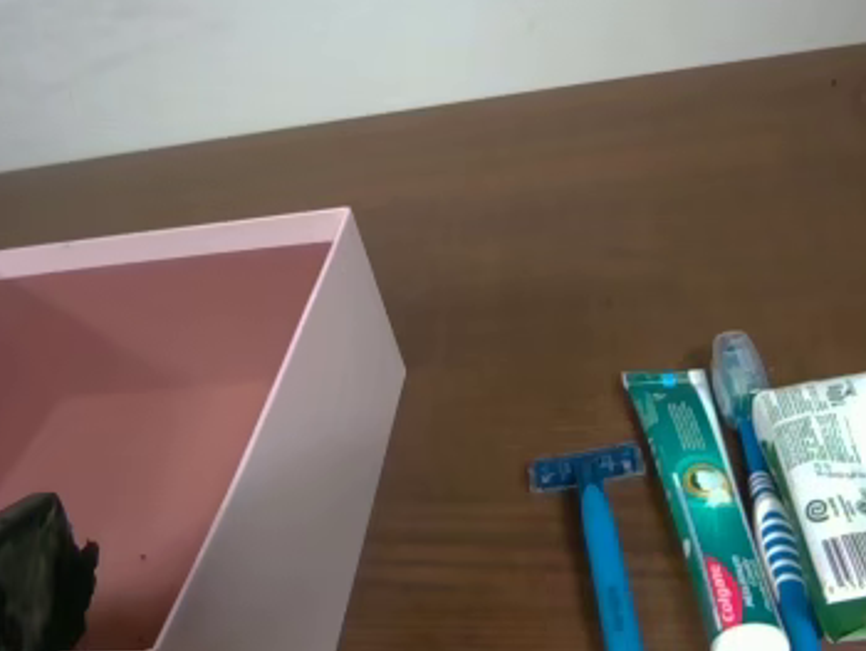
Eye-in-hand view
Scanning the gripper right-to-left across the camera view, does it line up with the toothpaste tube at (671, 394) after or before crossing where it is now?
Answer: before
For someone facing the lens head-on, which arm, right or left, could reach the toothpaste tube without crossing their body?
Answer: left
